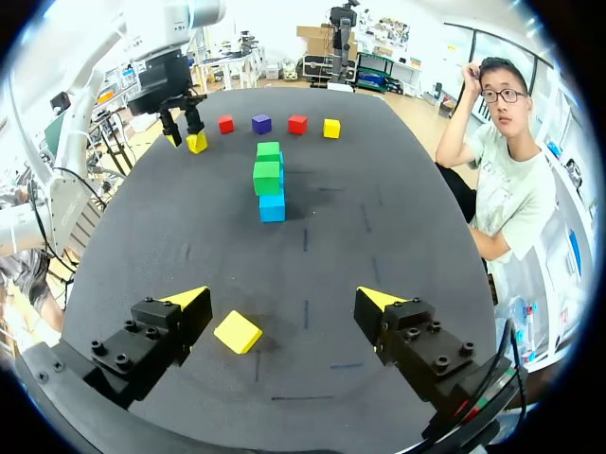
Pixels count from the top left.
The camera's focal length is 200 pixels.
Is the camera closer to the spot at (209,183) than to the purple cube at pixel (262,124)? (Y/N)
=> Y
